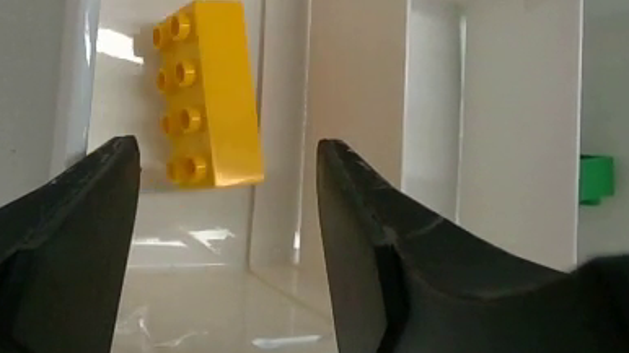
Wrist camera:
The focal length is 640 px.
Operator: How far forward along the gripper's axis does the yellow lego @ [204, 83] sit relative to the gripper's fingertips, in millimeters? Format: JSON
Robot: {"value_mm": 52}
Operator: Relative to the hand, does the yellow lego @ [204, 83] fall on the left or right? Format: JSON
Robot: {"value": "left"}
